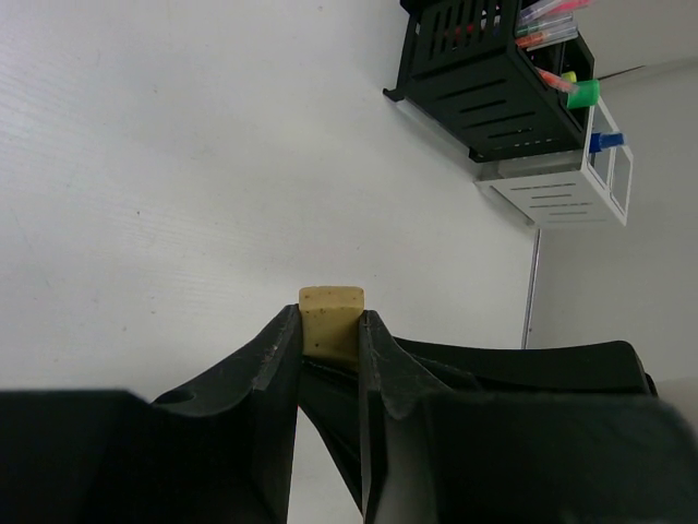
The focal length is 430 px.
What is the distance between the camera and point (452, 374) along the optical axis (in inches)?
5.78

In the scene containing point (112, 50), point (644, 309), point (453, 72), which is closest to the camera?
point (112, 50)

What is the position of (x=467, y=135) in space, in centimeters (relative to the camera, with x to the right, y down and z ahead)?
(13.7, -14.8, 47.6)

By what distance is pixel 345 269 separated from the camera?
0.397 meters

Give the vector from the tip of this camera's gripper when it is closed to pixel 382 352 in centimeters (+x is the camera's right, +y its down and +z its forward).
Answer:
(1.4, 0.3, -4.8)

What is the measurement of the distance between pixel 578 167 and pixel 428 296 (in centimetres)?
21.3

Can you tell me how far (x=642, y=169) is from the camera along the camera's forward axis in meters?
0.687

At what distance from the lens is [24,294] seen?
23.1 cm

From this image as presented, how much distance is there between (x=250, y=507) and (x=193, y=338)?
9.43 inches

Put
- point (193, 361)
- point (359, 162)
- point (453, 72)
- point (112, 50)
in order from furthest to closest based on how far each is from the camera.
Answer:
point (359, 162)
point (453, 72)
point (193, 361)
point (112, 50)

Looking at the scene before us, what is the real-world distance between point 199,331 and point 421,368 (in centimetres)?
24.2

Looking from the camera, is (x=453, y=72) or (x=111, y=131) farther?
(x=453, y=72)

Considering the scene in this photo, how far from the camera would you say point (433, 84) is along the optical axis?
0.389m

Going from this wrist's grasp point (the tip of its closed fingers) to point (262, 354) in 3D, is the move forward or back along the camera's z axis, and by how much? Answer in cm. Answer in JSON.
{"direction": "back", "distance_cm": 5.0}

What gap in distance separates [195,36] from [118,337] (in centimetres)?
20.8

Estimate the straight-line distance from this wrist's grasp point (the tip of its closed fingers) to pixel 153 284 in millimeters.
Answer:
176

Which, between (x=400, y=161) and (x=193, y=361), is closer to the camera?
(x=193, y=361)

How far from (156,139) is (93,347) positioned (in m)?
0.136

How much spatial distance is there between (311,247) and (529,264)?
448 mm

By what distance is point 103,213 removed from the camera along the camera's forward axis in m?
0.256

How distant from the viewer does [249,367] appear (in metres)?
0.091

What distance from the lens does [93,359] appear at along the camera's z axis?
256mm

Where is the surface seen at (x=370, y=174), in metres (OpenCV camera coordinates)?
(0.025, -0.091, 0.414)

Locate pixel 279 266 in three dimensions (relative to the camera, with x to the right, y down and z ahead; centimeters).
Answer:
(-5.3, -0.1, 34.7)

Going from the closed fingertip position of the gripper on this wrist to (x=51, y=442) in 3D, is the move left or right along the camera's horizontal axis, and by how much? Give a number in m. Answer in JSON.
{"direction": "left", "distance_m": 0.017}

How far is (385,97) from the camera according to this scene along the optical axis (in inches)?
16.66

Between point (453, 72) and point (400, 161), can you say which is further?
point (400, 161)
